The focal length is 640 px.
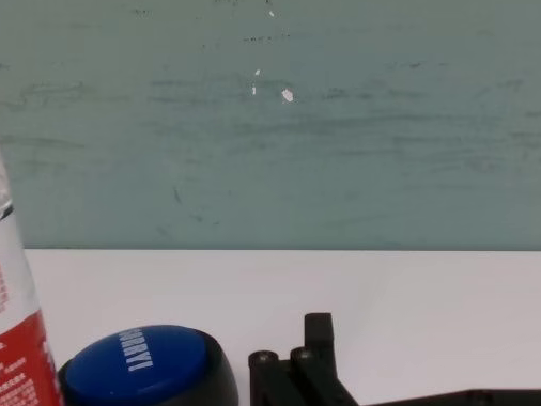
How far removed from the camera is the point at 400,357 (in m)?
0.343

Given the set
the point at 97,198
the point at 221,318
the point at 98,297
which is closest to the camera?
the point at 221,318

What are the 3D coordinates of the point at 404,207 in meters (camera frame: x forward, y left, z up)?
(0.485, -0.101, -0.004)

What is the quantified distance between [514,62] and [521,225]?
0.379ft

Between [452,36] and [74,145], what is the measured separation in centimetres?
31.8

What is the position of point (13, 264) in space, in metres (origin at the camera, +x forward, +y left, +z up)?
(0.219, 0.085, -0.020)

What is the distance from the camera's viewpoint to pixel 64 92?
0.546 m

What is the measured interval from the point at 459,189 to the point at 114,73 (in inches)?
11.12

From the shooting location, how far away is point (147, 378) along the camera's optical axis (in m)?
0.281

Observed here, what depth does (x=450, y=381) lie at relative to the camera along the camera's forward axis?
0.314 meters

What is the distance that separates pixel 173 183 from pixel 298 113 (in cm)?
12.5

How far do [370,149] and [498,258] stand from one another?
0.121 meters

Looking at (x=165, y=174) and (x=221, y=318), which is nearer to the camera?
(x=221, y=318)

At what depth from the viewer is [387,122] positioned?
1.542 ft

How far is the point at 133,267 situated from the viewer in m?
0.527

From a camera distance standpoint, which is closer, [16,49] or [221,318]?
[221,318]

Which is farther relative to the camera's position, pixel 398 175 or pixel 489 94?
pixel 398 175

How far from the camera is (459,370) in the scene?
1.063ft

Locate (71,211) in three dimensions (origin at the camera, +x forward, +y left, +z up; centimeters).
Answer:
(58.1, 17.5, -0.7)

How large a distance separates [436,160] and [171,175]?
0.215m

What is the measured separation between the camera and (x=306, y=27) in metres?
0.468

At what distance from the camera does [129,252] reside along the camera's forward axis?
1.848 ft

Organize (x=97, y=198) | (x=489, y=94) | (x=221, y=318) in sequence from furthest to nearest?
(x=97, y=198), (x=489, y=94), (x=221, y=318)
